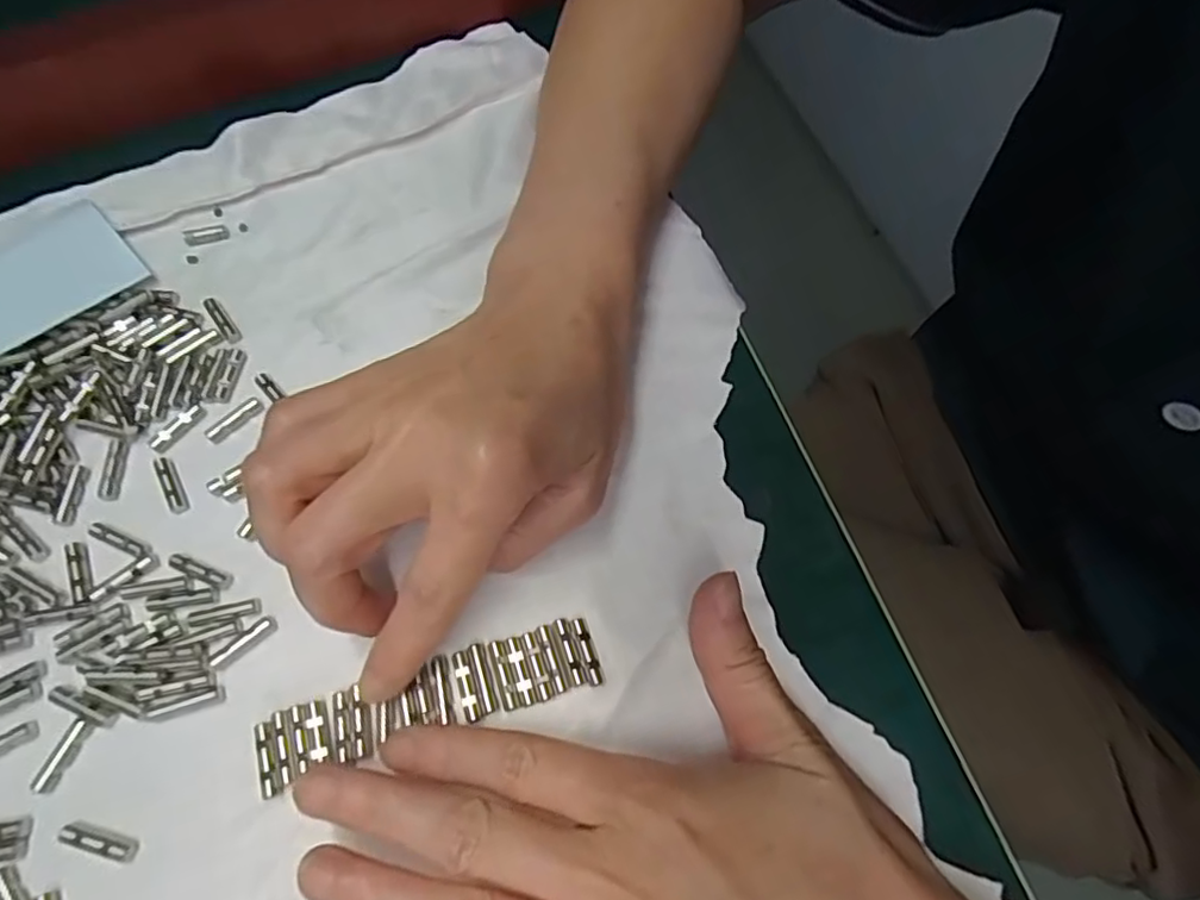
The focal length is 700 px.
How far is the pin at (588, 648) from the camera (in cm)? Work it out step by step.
Edge pixels: (578, 618), (597, 686)
True size: about 2.1 cm
Apparent size = sqrt((597 - 578)^2 + (686 - 618)^2) = 71 px
Distance from the camera = focal length * true size / apparent size = 700 * 2.1 / 71 = 20.7 cm
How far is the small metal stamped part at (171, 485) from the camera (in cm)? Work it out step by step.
Edge pixels: (159, 457), (181, 513)
True size: about 2.0 cm
Apparent size = sqrt((181 - 159)^2 + (513 - 457)^2) = 60 px
Distance from the camera = focal length * true size / apparent size = 700 * 2.0 / 60 = 23.3 cm
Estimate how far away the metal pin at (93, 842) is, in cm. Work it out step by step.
Edge pixels: (61, 828), (136, 854)
True size: about 2.1 cm
Apparent size = sqrt((136 - 61)^2 + (854 - 828)^2) = 79 px
Distance from the camera = focal length * true size / apparent size = 700 * 2.1 / 79 = 18.6 cm
